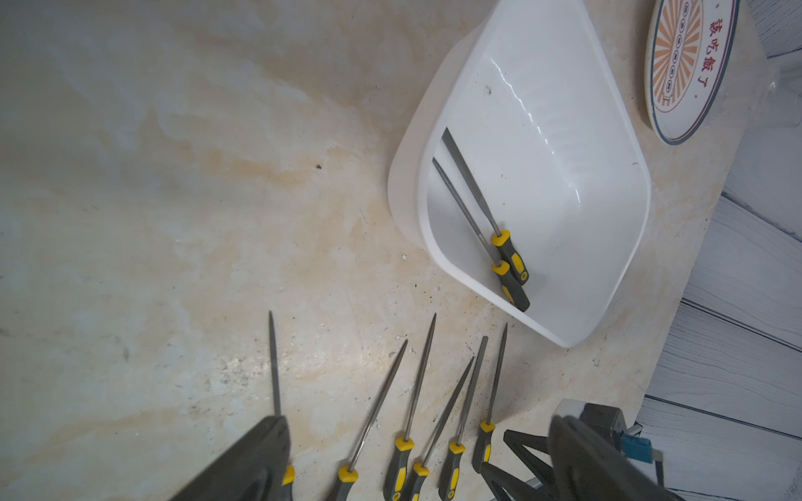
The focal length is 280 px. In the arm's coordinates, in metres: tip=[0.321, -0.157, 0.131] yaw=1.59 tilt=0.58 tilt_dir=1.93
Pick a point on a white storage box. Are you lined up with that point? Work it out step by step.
White storage box: at (543, 174)
Going straight down, the gripper lands at: (317, 297)
Gap right in the picture ~ 0.209 m
Gap up in the picture ~ 0.073 m
Picture right, in the arm's axes = (cos(yaw), sin(yaw)) = (cos(1.59), sin(1.59)) = (-0.019, 1.000)
Picture up, in the arm's axes = (-sin(yaw), cos(yaw)) = (-1.000, -0.019)
Move = gap right * picture right + gap up * picture up = 0.209 * (-0.019, 1.000) + 0.073 * (-1.000, -0.019) = (-0.077, 0.208) m
Goal = tip + move = (0.321, -0.157) + (-0.077, 0.208) = (0.244, 0.051) m
Length of the move = sqrt((-0.077)**2 + 0.208**2) = 0.222 m
Lined up (within 0.02 m)? 0.222 >= 0.02, so no
